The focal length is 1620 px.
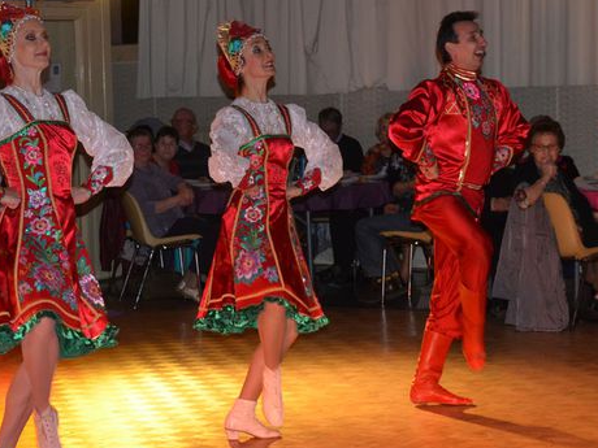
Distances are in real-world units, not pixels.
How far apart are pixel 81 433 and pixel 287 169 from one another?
1.38 metres

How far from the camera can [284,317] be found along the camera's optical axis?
6.10 metres

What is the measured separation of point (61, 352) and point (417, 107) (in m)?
2.12

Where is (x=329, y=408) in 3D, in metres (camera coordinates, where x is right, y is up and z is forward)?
(0.13, -0.79, 6.96)

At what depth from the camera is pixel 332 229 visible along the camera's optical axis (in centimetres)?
1162

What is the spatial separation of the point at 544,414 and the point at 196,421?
56.5 inches

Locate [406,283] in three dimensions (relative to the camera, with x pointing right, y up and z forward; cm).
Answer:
(72, -40, 1091)

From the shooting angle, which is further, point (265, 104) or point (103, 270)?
point (103, 270)

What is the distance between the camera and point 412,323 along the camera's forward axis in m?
9.54

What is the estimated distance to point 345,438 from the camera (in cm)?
633

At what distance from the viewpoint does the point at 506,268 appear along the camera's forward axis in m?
9.32

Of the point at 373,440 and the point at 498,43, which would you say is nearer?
the point at 373,440

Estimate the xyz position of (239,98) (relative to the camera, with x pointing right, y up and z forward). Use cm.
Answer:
(-22, 48, 613)

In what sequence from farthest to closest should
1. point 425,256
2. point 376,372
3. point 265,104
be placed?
point 425,256 → point 376,372 → point 265,104

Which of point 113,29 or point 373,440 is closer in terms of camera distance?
point 373,440

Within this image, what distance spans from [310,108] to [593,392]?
6.03 meters

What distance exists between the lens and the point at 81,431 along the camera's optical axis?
6.52 metres

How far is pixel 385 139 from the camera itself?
38.4 feet

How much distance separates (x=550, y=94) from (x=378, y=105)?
1371 millimetres

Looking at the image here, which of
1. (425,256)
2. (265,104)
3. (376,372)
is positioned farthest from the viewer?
(425,256)

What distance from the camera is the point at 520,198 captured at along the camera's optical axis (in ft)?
30.1

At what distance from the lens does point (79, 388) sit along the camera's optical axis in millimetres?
7569

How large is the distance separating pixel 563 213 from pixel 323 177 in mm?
3154
